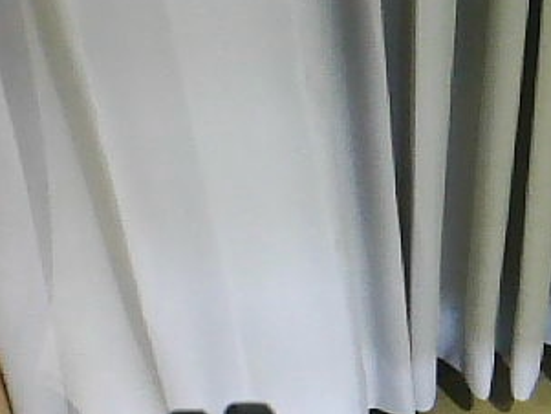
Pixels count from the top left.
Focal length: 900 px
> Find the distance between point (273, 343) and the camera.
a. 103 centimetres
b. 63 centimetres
a
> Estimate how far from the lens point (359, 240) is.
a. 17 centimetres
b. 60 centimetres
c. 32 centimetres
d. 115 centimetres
d
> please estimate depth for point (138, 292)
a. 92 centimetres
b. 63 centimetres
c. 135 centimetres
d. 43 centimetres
a
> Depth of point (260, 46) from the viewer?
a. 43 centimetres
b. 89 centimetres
b
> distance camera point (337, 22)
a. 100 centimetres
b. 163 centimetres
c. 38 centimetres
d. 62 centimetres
a
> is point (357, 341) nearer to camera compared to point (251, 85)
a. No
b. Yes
a
